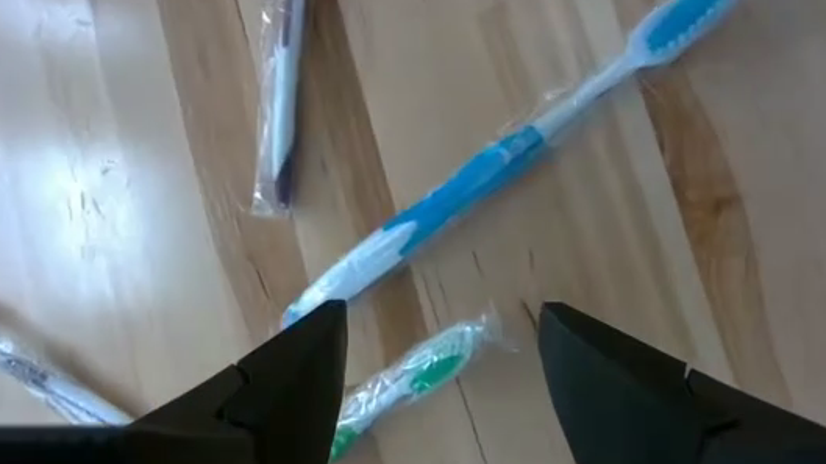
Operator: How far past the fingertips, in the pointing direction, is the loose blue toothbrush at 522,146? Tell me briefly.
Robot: 0.067 meters in the pointing direction.
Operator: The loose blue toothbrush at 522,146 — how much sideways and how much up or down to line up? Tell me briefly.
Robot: Roughly 0.030 meters to the right and 0.029 meters up.
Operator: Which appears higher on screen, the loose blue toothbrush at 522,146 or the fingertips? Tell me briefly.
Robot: In the picture, the loose blue toothbrush at 522,146 appears higher than the fingertips.
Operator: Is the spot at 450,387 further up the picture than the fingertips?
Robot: No.
